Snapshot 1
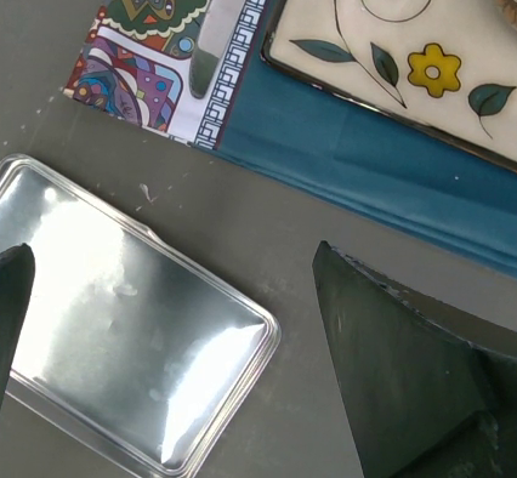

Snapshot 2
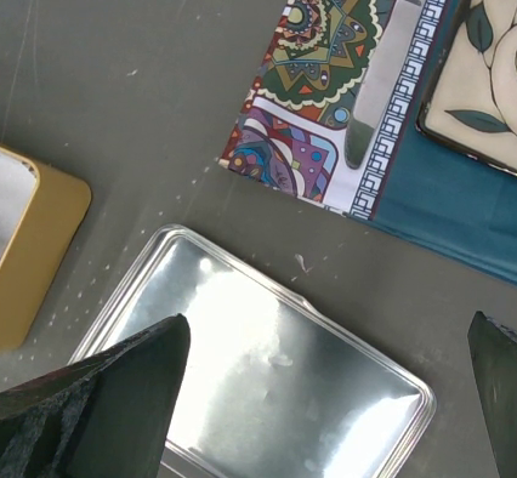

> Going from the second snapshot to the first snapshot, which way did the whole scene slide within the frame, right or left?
left
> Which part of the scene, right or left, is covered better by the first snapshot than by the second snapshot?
right
